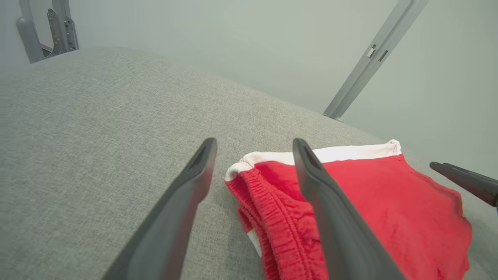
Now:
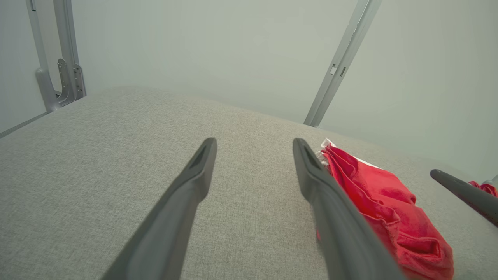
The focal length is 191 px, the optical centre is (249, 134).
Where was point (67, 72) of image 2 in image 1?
[57, 26]
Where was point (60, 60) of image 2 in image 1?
[50, 10]
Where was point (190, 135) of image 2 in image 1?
[179, 125]
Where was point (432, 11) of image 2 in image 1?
out of view
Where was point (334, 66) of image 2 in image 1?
[373, 47]
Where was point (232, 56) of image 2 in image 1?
[251, 21]
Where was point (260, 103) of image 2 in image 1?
[278, 83]
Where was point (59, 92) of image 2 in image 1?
[50, 49]
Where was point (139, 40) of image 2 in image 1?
out of view
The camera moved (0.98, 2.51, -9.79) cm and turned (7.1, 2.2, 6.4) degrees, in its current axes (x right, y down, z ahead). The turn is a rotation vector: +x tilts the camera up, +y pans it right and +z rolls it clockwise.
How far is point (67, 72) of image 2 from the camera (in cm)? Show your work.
In image 1: (57, 26)
Lens distortion: too large to triangulate
Depth ≈ 67.0 cm
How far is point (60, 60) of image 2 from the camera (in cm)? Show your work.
In image 1: (50, 10)
Lens distortion: too large to triangulate
Depth ≈ 64.2 cm
